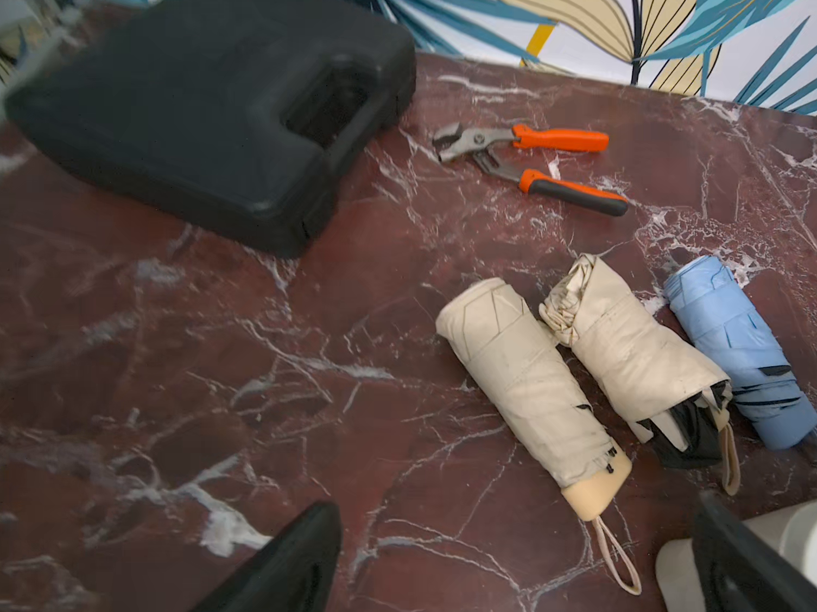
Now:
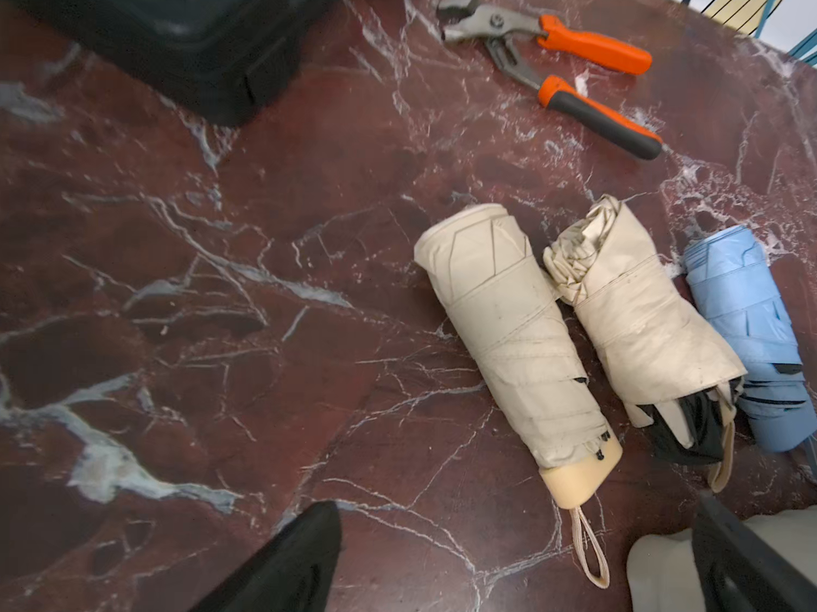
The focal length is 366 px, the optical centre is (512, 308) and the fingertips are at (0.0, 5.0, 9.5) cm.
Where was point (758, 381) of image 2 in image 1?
[749, 386]
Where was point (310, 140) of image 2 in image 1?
[349, 256]
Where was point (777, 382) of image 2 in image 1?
[767, 384]
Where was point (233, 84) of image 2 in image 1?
[296, 231]
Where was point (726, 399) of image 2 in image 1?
[712, 404]
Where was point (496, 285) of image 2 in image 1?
[501, 341]
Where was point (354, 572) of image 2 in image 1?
[417, 599]
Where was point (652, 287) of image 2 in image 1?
[630, 320]
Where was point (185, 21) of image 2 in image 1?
[267, 200]
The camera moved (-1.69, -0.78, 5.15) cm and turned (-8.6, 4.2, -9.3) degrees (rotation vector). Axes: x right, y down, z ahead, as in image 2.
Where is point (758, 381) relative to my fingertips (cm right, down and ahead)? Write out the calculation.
Same point in image 1: (749, 386)
Lens distortion: small
With the camera's turn undone = (749, 386) rotated by (8.6, -4.2, 9.3) degrees = (697, 361)
Shift in x = 697 − 758 = -61 px
Pixels from centre = 697 − 512 = 185 px
Depth = (focal length × move right − pixels from centre × move ahead) / shift = (366 × (-1.69) − 185 × 5.15) / (-61) = (-618.54 − 952.75) / (-61) = -1571.29 / (-61) = 25.8 cm
Right of the camera ≈ 17.4 cm
Down from the camera ≈ 4.8 cm
Offset = (right, down, depth) − fingertips = (17.4, 4.8, 25.8) − (0.0, 5.0, 9.5) = (17.4, -0.2, 16.3) cm
Between the fingers? no
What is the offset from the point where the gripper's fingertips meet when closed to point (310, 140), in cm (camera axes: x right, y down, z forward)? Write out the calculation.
Same point in image 1: (349, 256)
Lens distortion: small, but non-square pixels can throw off triangulation
Depth ≈ 23.1 cm
Right of the camera ≈ -12.8 cm
Down from the camera ≈ -10.0 cm
Offset = (right, down, depth) − fingertips = (-12.8, -10.0, 23.1) − (0.0, 5.0, 9.5) = (-12.8, -15.0, 13.6) cm
Between the fingers? no
